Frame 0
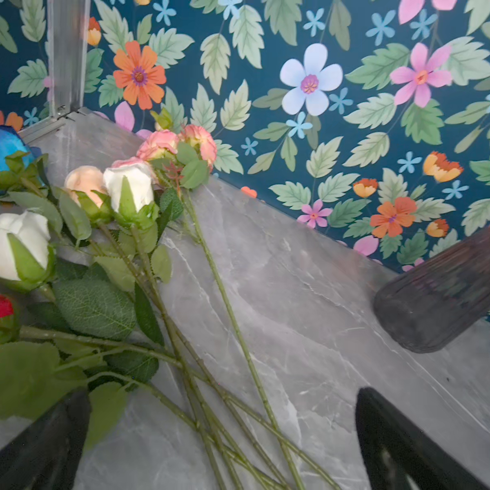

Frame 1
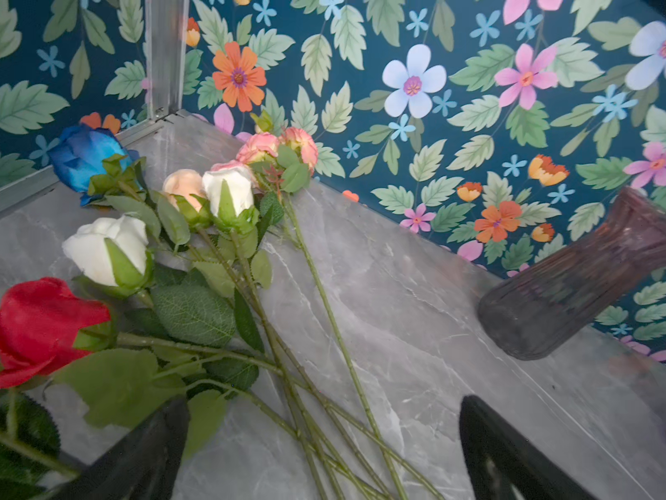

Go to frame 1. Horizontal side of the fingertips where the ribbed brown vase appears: right
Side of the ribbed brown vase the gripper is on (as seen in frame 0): left
